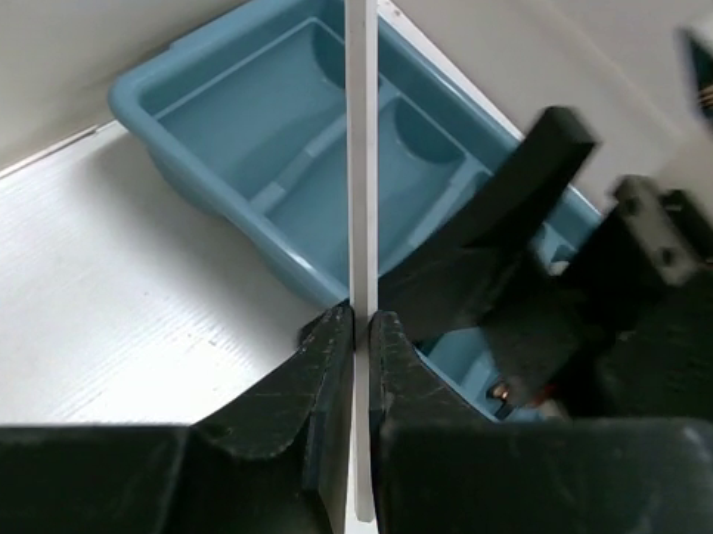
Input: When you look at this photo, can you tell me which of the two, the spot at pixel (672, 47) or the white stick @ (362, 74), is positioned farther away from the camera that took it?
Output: the spot at pixel (672, 47)
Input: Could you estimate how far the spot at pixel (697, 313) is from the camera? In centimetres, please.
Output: 14.8 cm
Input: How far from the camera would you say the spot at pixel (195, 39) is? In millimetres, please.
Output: 480 mm
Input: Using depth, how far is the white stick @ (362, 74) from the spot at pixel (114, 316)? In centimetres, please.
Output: 40.8 cm
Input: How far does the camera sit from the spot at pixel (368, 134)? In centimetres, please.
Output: 10.7 cm
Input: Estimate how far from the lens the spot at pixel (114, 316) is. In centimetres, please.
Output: 45.3 cm
